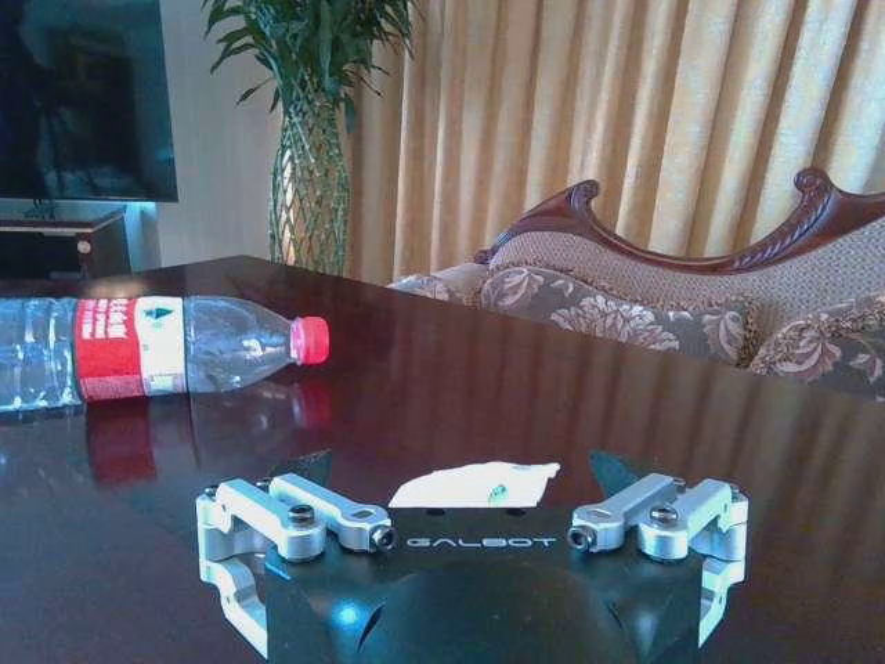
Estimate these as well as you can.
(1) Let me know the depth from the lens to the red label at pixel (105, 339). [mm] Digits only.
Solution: 304
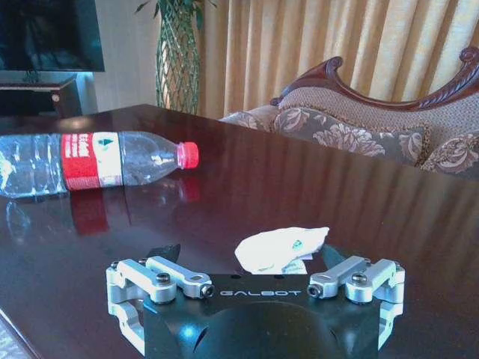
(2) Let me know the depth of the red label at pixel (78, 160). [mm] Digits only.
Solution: 298
